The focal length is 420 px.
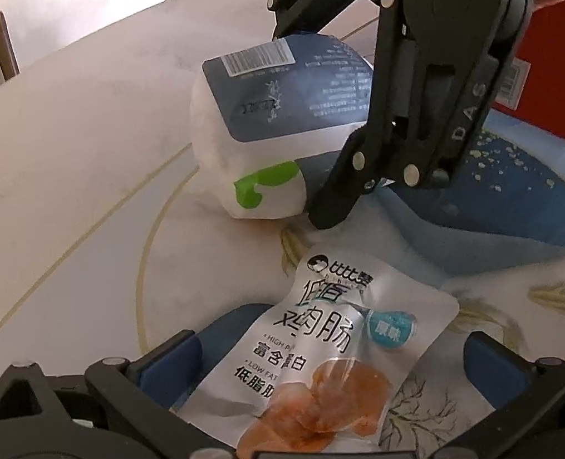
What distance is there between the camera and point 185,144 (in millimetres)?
248

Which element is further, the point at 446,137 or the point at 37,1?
the point at 37,1

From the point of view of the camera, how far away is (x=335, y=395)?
0.124 metres

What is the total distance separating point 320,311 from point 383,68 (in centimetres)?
8.9

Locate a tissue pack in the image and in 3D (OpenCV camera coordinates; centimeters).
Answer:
(271, 116), at (-0.5, -4.6, 16.2)

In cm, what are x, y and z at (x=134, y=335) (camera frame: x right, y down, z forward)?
(-6.3, 4.4, 16.3)

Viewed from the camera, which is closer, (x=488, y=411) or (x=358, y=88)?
(x=488, y=411)

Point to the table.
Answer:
(32, 211)

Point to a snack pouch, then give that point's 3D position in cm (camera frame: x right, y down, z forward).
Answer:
[332, 366], at (1.6, 4.5, 13.0)

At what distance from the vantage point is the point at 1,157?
0.261 m

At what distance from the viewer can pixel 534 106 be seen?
237 mm

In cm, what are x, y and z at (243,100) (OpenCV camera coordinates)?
(-1.7, -5.2, 16.2)

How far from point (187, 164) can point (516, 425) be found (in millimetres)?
214

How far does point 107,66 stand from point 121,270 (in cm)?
24.7

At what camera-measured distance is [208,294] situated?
174 millimetres

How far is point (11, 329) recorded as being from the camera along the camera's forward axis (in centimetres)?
16.5

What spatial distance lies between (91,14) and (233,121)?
1.129 metres

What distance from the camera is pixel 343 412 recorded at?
0.121 meters

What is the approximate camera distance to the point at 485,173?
215 mm

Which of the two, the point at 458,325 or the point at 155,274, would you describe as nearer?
the point at 458,325
